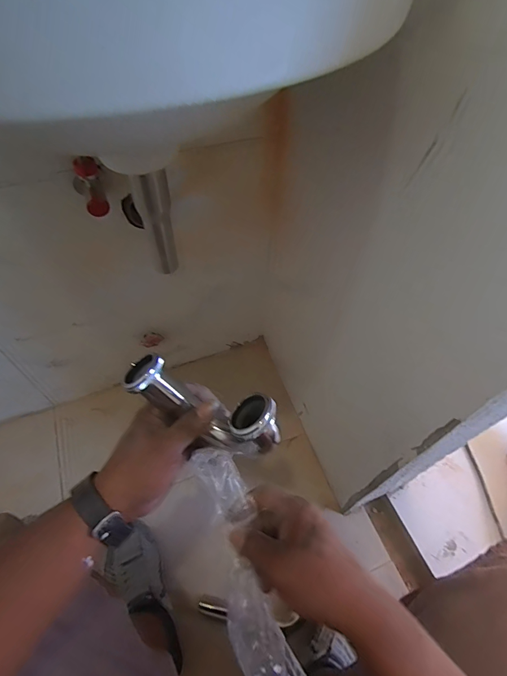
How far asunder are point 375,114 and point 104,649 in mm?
705

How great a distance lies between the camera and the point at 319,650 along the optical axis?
575 mm

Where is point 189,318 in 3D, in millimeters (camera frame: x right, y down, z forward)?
(-156, -48, 892)

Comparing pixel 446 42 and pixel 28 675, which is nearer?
pixel 28 675

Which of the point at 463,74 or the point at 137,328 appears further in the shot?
the point at 137,328

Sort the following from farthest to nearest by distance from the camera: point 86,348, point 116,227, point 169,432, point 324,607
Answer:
point 86,348, point 116,227, point 169,432, point 324,607

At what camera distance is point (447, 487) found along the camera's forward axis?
2.568 ft

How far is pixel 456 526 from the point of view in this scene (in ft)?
2.411

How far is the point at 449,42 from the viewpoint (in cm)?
44.3

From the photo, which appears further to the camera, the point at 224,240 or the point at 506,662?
the point at 224,240

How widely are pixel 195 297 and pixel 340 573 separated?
0.673 metres

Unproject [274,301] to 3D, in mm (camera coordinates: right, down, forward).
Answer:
(56, -97, 962)

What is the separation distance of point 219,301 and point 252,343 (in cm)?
17.3

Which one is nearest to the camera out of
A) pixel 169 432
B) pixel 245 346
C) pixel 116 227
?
pixel 169 432

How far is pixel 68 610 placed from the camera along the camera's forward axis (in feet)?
1.112

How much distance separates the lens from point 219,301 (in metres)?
0.901

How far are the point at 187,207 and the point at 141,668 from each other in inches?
26.17

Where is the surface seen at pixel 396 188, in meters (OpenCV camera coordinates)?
(0.225, -0.235, 0.574)

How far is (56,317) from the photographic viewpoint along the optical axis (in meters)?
0.706

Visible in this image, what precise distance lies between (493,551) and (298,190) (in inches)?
22.89

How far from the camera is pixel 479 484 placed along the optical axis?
2.561 feet

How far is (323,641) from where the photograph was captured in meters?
0.596

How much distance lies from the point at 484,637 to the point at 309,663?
337mm
